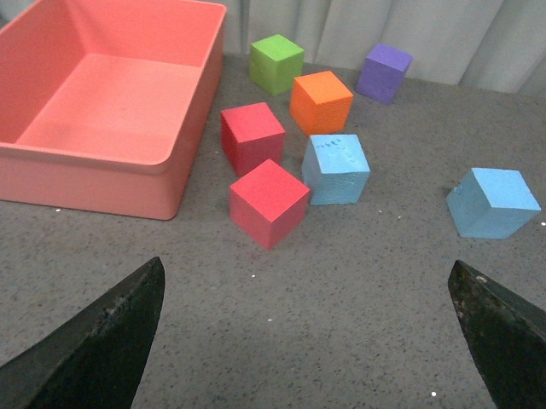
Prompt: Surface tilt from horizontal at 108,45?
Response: 85°

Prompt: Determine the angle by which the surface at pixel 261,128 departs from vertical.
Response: 90°

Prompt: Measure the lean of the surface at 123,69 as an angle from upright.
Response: 89°

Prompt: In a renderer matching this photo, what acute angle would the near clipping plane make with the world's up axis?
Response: 51°

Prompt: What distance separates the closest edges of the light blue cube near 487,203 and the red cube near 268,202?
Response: 0.190 m

